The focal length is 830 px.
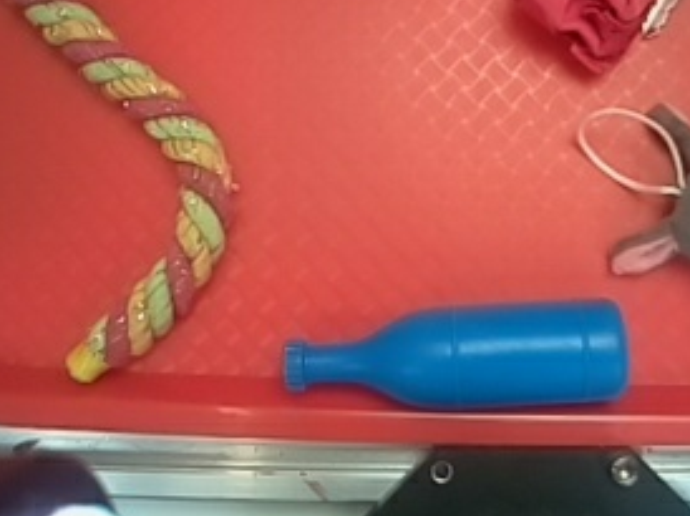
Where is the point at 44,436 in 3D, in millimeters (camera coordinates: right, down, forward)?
(-101, 60, 296)

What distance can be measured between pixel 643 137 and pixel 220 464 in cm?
17.9

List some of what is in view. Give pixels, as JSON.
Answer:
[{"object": "rope", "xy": [137, 84]}]

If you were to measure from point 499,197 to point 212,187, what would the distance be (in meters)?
0.096

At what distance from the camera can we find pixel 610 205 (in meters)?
0.273

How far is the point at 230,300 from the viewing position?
0.950 feet

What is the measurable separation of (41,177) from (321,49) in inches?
4.20

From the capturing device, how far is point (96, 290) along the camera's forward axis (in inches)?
11.67

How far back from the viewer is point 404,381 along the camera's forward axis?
261 mm

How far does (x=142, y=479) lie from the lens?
29.2cm

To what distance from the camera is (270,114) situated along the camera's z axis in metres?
0.288

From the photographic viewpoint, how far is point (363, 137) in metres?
0.284

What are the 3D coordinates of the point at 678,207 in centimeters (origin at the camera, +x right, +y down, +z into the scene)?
(10.9, -1.6, 26.4)

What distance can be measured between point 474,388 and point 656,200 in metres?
0.089

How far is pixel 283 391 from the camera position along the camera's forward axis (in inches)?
11.10
